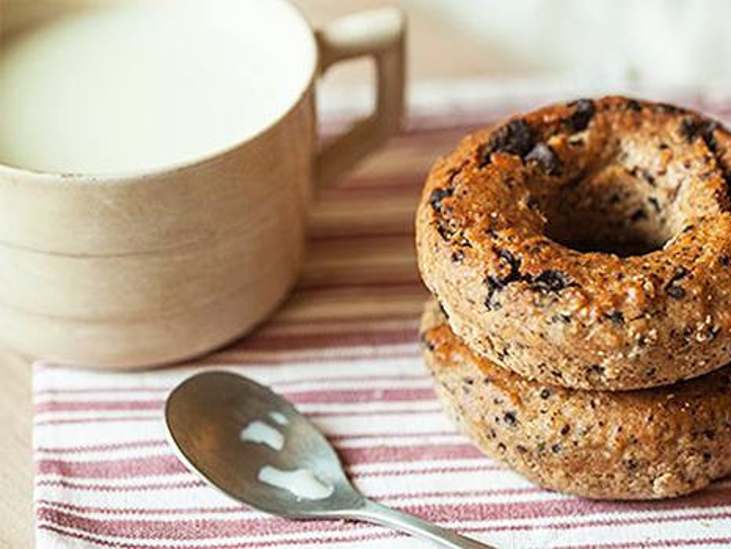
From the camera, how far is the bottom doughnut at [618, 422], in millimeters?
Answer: About 349 millimeters
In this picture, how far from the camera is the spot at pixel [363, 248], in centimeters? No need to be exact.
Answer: About 44 centimeters
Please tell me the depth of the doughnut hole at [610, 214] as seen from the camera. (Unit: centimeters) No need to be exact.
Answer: About 37 centimeters
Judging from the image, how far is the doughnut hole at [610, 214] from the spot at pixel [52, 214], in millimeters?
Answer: About 112 millimeters
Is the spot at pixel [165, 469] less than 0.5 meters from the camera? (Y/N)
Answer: Y
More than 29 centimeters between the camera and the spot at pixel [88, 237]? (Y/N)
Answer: Y
